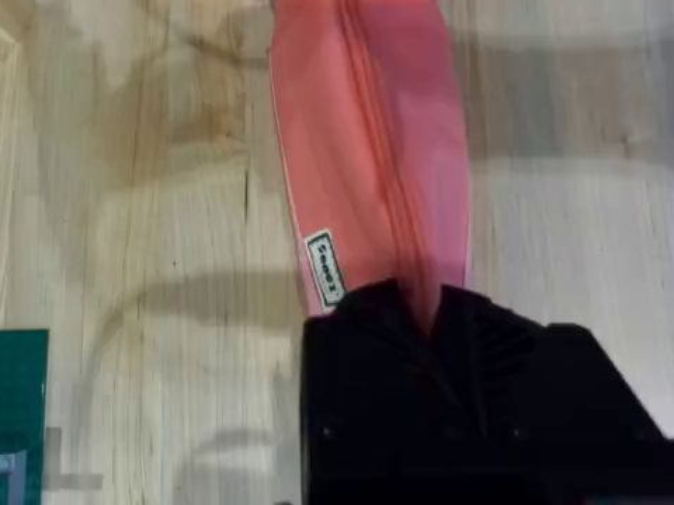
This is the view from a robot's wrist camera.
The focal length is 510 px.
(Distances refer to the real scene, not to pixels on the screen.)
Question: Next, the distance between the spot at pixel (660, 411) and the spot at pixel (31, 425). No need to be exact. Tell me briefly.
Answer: Around 0.33 meters.

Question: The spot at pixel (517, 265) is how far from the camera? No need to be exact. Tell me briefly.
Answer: Roughly 0.29 meters.

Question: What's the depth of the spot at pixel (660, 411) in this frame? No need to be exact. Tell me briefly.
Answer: The spot at pixel (660, 411) sits about 0.28 meters away.

